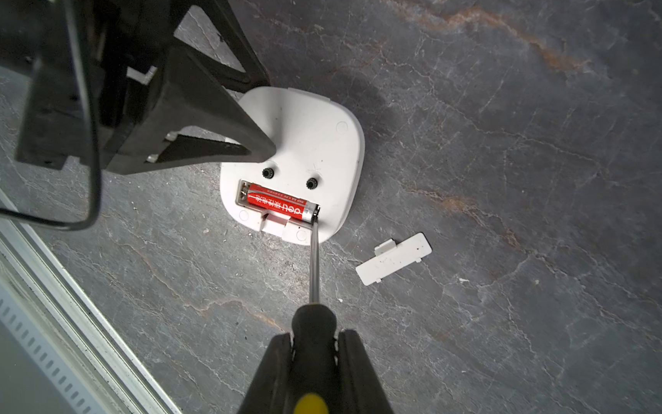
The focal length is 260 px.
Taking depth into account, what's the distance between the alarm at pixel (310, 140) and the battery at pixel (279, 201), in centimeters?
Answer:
about 4.4 cm
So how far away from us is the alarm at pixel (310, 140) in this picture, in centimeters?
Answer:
about 16.0 cm
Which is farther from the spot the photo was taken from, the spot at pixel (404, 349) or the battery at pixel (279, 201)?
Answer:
the spot at pixel (404, 349)
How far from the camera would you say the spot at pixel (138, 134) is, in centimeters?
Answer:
about 10.7 cm
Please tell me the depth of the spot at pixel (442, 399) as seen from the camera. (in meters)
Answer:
about 0.222 m
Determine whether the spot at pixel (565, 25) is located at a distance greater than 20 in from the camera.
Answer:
no
